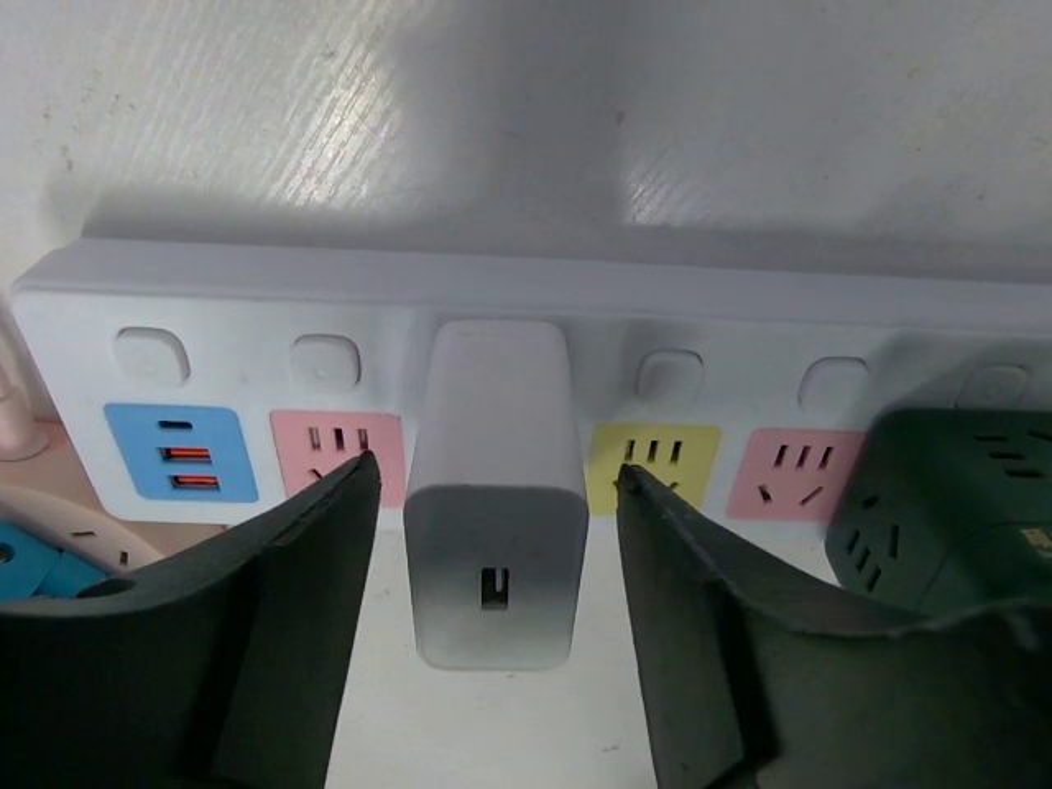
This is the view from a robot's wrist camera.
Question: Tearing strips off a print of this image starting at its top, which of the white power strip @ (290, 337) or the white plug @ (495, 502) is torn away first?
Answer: the white power strip

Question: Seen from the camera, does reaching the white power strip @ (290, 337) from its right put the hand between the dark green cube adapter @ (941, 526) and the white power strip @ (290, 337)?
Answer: yes

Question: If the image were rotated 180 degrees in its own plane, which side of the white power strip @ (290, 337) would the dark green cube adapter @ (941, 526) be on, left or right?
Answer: left

